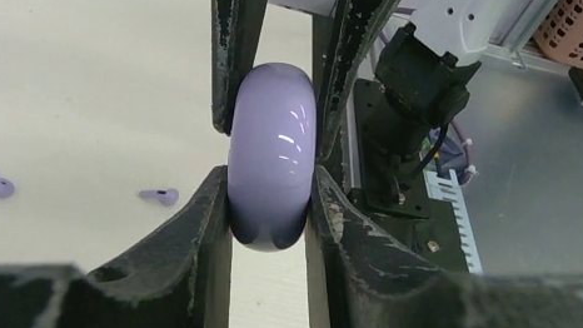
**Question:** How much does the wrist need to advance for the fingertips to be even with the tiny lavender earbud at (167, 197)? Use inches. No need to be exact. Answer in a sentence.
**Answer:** Only counting the approach direction, the tiny lavender earbud at (167, 197) is forward of the fingertip plane by 5 in.

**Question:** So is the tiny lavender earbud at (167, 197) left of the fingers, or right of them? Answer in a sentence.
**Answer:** Relative to the end effector, the tiny lavender earbud at (167, 197) falls on the left.

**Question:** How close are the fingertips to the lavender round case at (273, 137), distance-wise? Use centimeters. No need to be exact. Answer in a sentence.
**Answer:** Distance from the claw tips to the lavender round case at (273, 137) is estimated at 4 cm.

